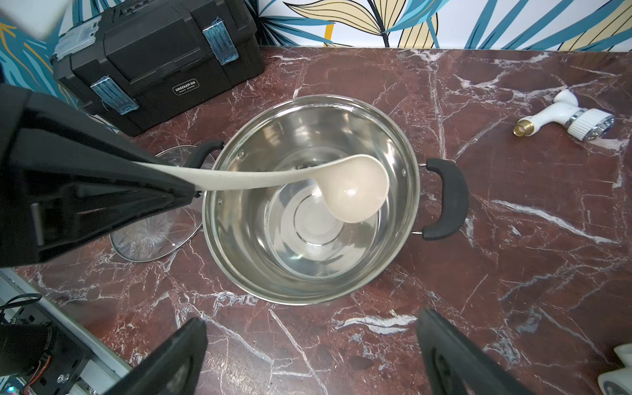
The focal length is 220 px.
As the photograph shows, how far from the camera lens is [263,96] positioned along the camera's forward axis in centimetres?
53.7

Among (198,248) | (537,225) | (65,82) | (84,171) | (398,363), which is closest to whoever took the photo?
(84,171)

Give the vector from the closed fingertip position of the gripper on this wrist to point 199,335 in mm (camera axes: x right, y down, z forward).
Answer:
(-46, 3, -4)

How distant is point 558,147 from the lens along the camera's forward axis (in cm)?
33.4

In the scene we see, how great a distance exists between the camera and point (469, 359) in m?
0.065

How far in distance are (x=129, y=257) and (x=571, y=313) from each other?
2.149ft

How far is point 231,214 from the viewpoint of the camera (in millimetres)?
313

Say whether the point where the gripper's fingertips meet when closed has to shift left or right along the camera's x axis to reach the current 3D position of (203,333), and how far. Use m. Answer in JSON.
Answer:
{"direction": "left", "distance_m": 0.046}

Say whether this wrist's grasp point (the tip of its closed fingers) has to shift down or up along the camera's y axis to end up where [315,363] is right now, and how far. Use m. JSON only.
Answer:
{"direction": "down", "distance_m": 0.151}

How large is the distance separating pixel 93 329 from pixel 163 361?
0.461 meters

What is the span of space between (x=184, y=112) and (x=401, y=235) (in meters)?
0.595

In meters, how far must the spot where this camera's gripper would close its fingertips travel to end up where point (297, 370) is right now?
0.248

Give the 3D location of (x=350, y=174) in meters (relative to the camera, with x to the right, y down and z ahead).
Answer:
(0.050, -0.023, 0.274)

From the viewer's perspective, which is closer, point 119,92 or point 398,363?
point 398,363

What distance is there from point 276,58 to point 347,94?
0.248 m

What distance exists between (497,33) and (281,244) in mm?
576

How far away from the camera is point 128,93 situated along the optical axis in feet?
1.592

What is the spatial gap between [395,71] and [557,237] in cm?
38.0

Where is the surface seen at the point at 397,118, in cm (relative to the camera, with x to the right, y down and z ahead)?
(16.6, -13.4, 42.2)

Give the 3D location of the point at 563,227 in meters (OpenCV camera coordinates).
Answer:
(0.331, 0.041, 0.289)

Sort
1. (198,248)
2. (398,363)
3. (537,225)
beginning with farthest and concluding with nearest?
(198,248) > (537,225) > (398,363)

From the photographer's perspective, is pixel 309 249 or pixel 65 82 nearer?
pixel 309 249

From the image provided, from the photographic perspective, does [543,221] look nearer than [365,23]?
Yes

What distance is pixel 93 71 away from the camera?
44.3 centimetres

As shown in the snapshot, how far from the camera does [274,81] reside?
1.807 ft

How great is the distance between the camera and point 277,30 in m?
0.618

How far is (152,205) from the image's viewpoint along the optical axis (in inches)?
5.62
